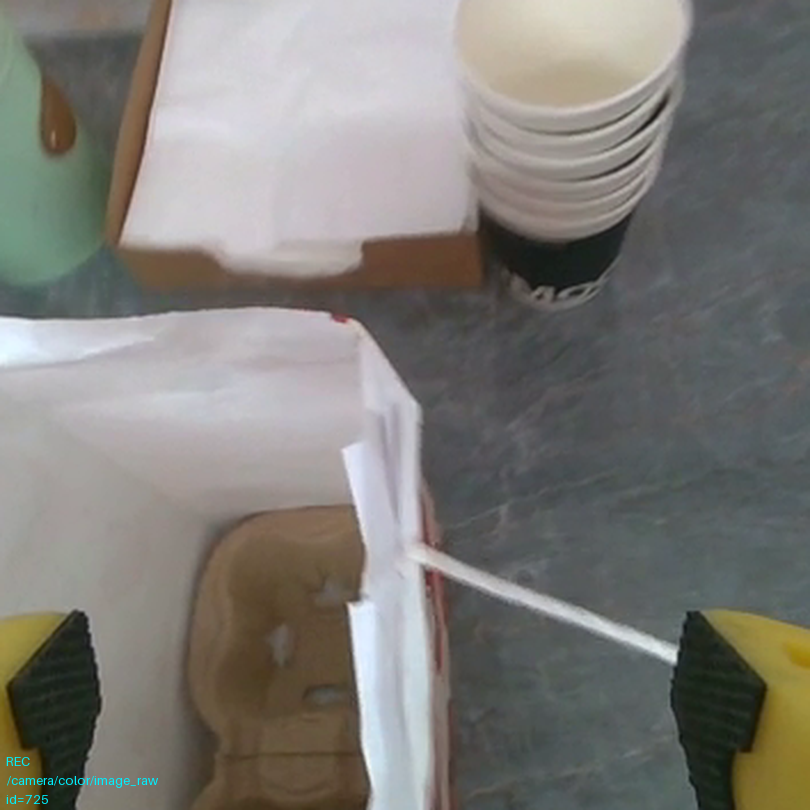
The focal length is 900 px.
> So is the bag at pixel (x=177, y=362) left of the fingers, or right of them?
Left.
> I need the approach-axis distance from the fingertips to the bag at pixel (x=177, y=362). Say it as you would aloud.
Fifteen centimetres.
